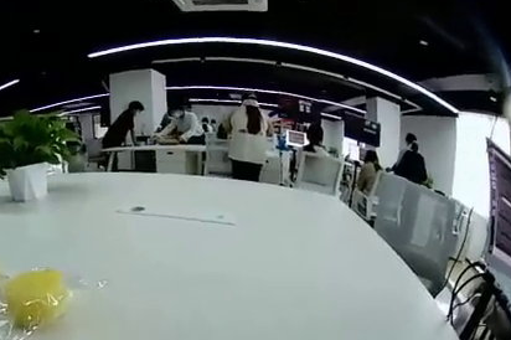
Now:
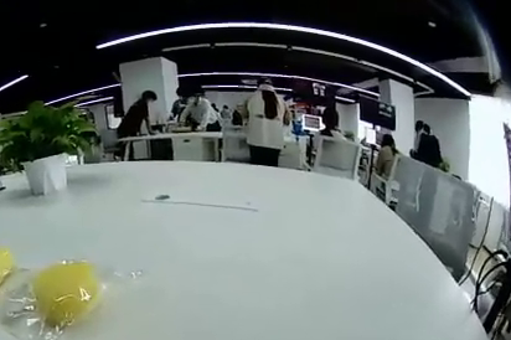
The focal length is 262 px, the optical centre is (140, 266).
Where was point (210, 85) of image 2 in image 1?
[197, 98]
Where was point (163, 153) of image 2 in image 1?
[146, 164]
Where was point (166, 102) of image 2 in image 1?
[153, 113]
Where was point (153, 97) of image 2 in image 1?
[140, 108]
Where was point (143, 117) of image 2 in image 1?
[128, 127]
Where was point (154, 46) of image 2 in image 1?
[145, 58]
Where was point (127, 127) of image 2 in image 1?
[112, 137]
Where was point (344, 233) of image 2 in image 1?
[316, 247]
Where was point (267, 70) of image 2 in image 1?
[255, 85]
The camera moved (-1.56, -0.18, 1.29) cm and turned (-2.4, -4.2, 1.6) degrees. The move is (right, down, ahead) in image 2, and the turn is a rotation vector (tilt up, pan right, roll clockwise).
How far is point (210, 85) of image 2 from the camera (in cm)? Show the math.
Same point in image 1: (197, 98)
Lens distortion: too large to triangulate
Depth: about 491.2 cm
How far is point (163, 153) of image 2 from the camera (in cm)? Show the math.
Same point in image 1: (146, 164)
Lens distortion: too large to triangulate
Depth: about 393.7 cm
